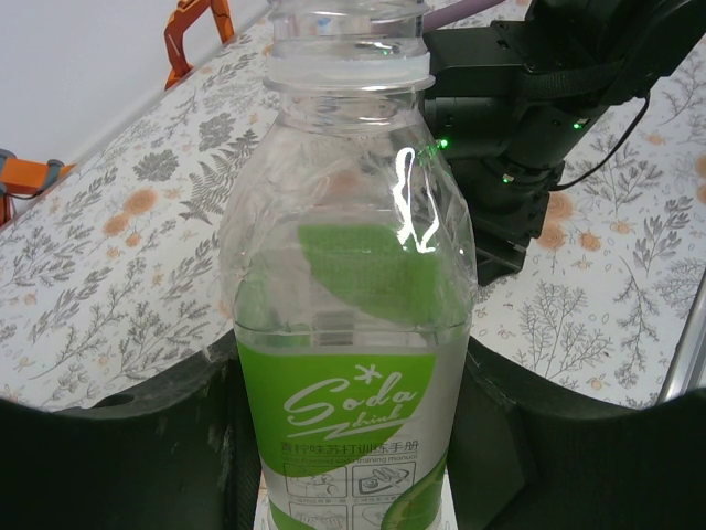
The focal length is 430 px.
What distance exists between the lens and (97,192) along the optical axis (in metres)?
0.56

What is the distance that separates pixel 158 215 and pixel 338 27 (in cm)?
50.4

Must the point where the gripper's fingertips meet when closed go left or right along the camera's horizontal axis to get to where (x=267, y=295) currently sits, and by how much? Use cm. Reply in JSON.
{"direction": "left", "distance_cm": 1.7}

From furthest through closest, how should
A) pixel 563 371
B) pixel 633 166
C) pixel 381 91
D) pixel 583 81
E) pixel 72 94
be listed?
pixel 72 94 → pixel 633 166 → pixel 563 371 → pixel 583 81 → pixel 381 91

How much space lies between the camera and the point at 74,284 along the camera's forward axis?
1.589 ft

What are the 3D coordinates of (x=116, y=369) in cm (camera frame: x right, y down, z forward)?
(-23.0, 10.2, 42.5)

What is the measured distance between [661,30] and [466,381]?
7.84 inches

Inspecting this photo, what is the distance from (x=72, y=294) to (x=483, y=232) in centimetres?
44.1

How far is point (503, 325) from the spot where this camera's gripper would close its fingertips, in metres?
0.29

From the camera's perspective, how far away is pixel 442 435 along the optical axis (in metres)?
0.10

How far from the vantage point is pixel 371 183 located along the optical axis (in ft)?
0.26

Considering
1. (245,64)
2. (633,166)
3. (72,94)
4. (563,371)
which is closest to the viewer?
(563,371)

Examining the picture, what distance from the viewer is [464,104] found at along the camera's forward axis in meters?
0.24

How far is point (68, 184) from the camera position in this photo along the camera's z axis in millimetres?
570

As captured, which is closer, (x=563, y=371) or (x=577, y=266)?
(x=563, y=371)

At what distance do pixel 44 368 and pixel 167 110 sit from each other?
15.06 inches

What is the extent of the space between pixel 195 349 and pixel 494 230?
0.30 m

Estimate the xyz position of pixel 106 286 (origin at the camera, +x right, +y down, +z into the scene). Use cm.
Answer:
(-27.0, 2.3, 47.7)

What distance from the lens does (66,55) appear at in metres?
0.55

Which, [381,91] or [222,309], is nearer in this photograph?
[381,91]

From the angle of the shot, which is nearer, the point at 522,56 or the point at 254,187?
the point at 254,187

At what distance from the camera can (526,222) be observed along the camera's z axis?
0.34 m

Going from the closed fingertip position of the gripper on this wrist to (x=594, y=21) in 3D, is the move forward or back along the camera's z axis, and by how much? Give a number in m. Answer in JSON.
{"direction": "forward", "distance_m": 0.057}

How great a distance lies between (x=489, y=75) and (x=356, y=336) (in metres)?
0.19

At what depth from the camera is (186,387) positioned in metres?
0.08

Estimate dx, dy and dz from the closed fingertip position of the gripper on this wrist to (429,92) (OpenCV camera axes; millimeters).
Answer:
(41, -110, 76)

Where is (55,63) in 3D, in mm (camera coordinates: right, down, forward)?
(-374, -258, 545)
